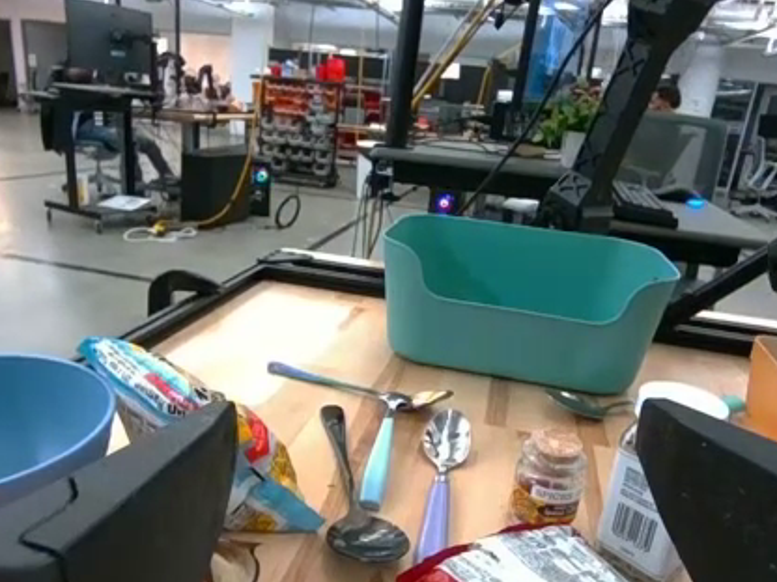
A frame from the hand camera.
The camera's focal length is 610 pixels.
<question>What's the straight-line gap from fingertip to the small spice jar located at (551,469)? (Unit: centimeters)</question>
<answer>27.4 centimeters</answer>
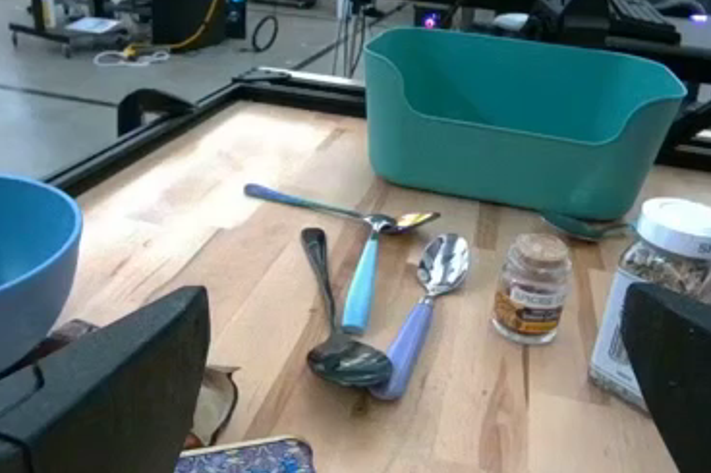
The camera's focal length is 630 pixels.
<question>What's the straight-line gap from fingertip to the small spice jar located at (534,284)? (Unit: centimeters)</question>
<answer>26.5 centimeters</answer>
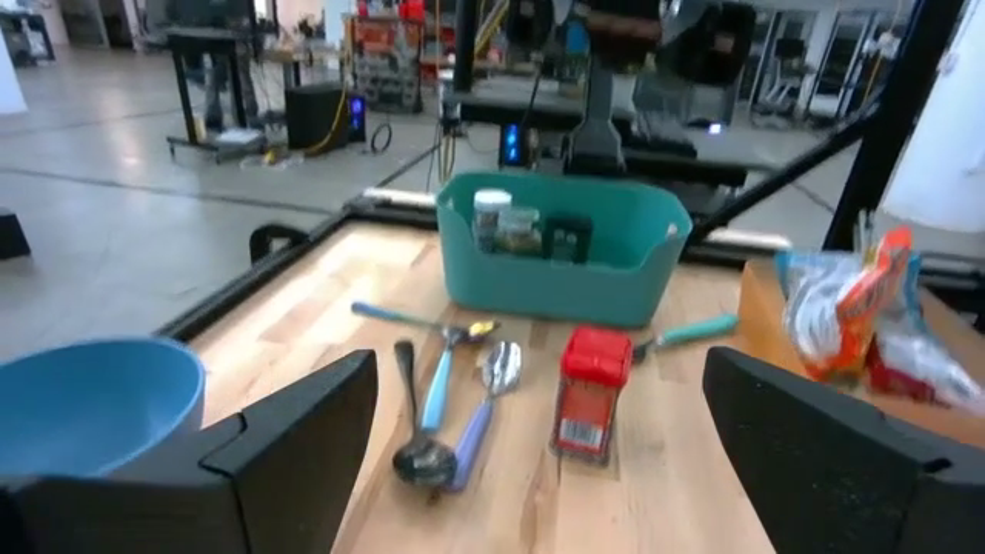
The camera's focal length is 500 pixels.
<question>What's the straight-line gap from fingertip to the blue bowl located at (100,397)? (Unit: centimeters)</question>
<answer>38.6 centimeters</answer>
